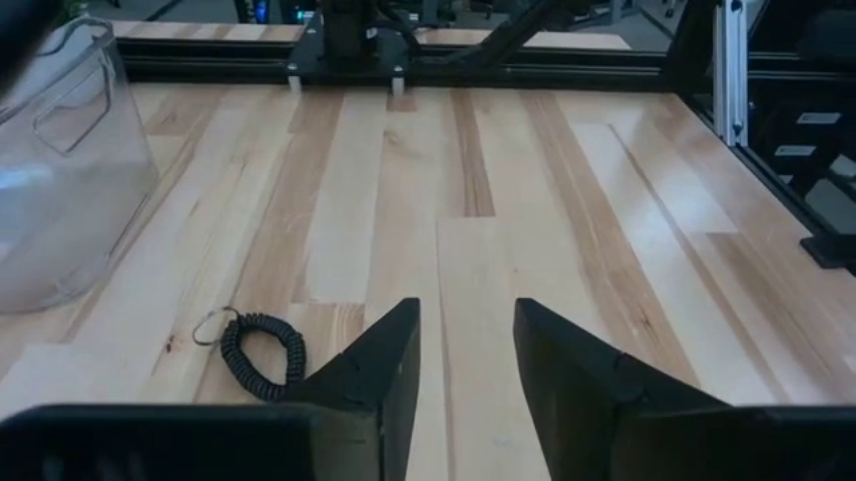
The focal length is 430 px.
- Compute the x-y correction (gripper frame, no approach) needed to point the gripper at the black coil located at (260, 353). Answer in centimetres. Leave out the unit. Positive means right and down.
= (-10.1, 7.7)
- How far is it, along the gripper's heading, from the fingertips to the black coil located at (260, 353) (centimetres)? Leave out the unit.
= 9.9
